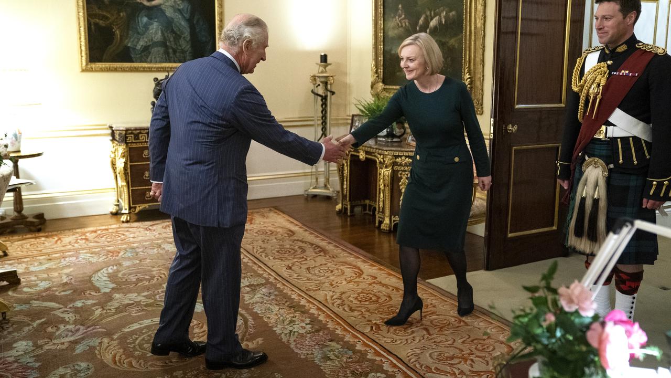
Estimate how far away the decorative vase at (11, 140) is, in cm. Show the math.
Opposite edges: (12, 129), (12, 152)
Actual span ≈ 21.1 cm
Span in the image = 152 - 129 = 23 px
Focal length ≈ 610 px
Distance = focal length · actual span / span in the image = 610 · 21.1 / 23 = 559.6 cm
